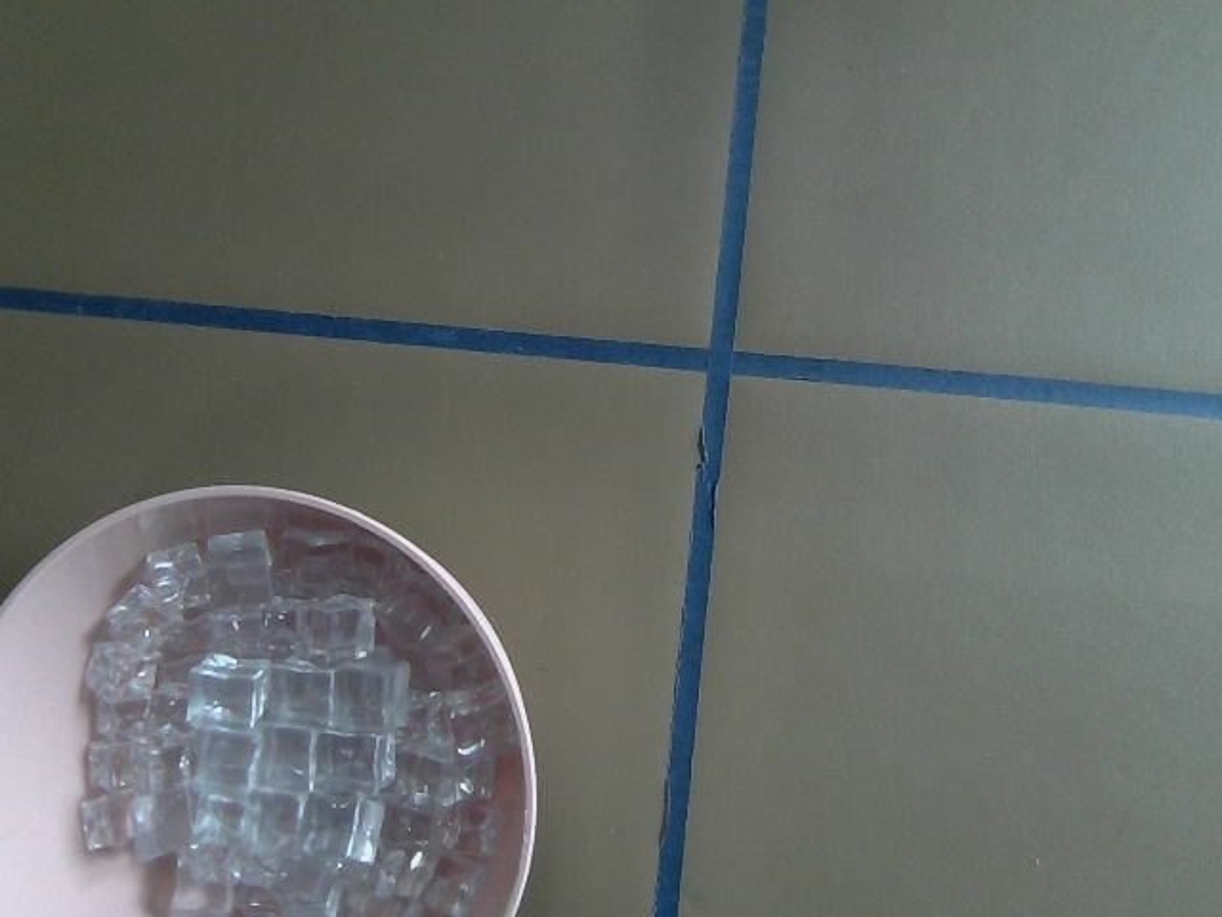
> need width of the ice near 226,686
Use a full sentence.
To fit around the ice near 226,686, the fingers should spread 3cm.
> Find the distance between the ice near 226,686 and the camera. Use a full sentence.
The photo places the ice near 226,686 at a depth of 33cm.
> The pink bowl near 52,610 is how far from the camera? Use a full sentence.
From where the picture was taken, the pink bowl near 52,610 is about 31cm away.
